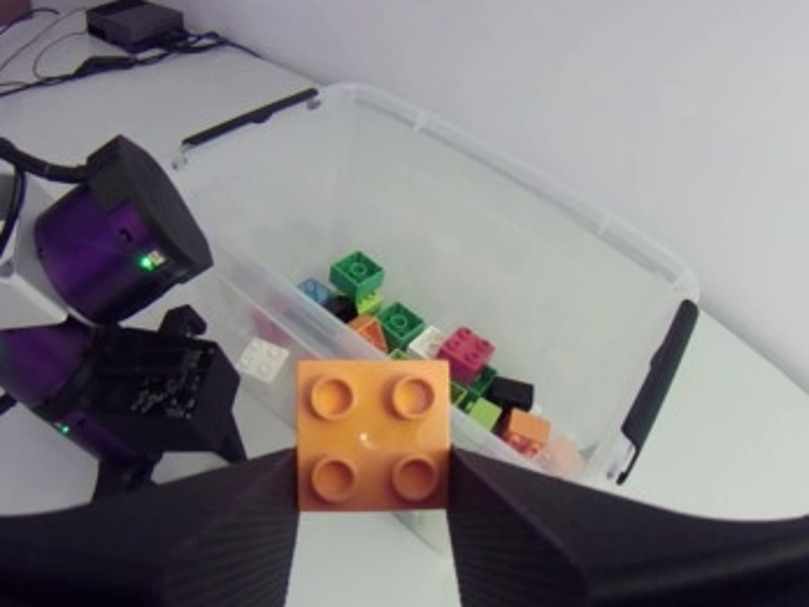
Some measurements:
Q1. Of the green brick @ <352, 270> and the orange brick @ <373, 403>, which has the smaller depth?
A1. orange brick

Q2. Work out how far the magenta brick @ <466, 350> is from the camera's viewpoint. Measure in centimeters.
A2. 38

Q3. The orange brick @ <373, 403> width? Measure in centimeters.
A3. 3

